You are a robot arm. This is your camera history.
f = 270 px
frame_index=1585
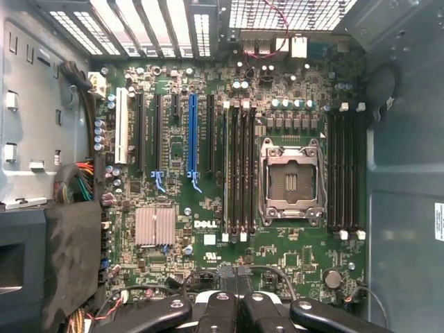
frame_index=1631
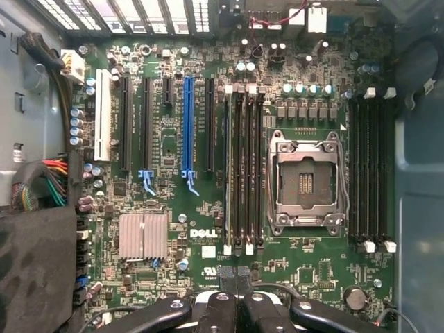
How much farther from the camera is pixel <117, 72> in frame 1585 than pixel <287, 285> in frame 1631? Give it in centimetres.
5.4 cm
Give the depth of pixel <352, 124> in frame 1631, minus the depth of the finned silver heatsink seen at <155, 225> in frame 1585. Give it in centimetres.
-4.2 cm
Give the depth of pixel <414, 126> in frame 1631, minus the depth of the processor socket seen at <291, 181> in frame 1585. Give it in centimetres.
-6.8 cm
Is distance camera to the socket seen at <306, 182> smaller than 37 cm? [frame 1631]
yes
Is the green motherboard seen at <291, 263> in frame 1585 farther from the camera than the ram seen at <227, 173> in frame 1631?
yes
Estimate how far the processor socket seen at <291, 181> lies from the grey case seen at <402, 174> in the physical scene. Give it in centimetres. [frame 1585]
11.3 cm
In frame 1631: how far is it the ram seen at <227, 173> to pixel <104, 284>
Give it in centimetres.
16.3 cm
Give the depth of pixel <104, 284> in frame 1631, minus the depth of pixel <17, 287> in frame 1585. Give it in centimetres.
7.8 cm
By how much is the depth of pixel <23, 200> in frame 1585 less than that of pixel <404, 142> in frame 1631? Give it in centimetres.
5.8 cm
